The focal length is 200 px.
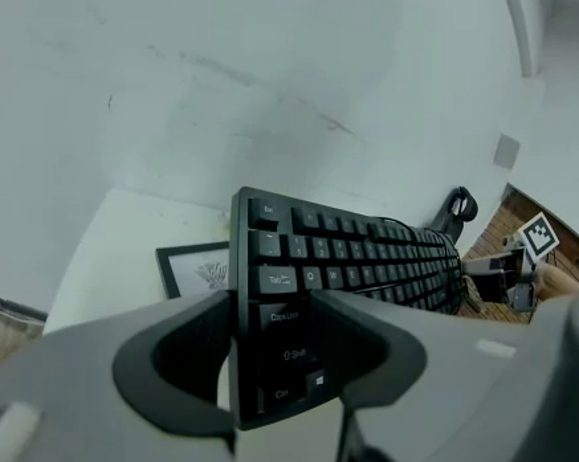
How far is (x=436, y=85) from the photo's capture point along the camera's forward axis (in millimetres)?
466

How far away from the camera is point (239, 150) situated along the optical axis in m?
0.392

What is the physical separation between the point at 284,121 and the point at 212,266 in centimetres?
32.5

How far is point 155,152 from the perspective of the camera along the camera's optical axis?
325 millimetres

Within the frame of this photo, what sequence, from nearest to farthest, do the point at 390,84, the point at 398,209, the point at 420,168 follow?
the point at 390,84, the point at 420,168, the point at 398,209

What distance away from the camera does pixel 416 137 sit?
1.882ft

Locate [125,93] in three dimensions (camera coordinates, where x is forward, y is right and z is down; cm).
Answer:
(23.3, -29.0, -23.3)

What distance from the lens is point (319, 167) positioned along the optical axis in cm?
50.2

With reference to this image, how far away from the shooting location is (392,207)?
2.505 feet

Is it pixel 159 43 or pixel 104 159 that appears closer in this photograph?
pixel 159 43

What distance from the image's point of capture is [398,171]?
643mm

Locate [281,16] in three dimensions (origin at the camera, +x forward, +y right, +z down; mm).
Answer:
(241, -7, -389)

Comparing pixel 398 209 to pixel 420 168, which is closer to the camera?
pixel 420 168

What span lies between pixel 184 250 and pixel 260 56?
380 millimetres

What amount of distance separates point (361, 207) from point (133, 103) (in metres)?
0.693

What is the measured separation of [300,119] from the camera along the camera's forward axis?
15.67 inches

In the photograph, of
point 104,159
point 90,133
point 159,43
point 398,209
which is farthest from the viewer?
point 398,209

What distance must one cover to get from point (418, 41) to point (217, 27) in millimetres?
526

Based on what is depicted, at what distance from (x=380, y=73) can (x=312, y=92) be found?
0.206 meters

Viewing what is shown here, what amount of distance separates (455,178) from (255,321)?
4.006ft

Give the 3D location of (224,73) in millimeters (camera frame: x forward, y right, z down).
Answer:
(281, -116, -284)

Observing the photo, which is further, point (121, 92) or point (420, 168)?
point (420, 168)

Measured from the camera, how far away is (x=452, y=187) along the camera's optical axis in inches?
36.32
